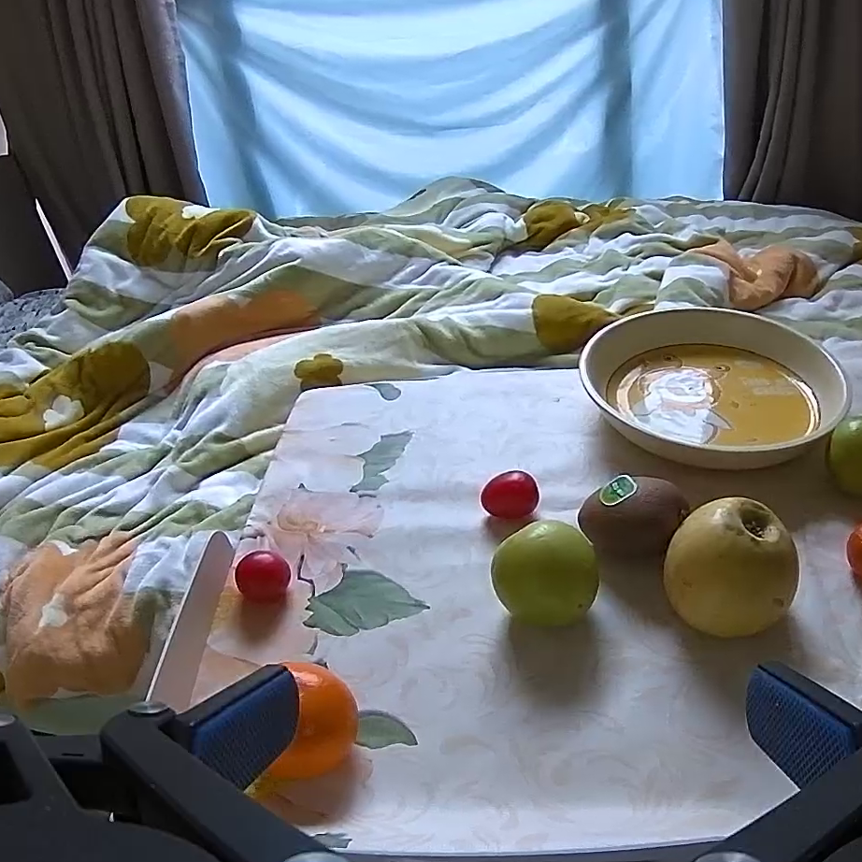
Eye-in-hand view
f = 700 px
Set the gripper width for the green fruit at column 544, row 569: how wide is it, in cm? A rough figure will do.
5 centimetres
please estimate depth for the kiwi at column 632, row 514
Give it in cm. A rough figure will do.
37 centimetres
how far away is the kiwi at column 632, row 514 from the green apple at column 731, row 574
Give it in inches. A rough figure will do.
3 inches
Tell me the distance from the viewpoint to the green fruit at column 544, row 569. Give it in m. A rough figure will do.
0.34 metres
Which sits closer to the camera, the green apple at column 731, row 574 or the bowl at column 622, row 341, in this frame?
The green apple
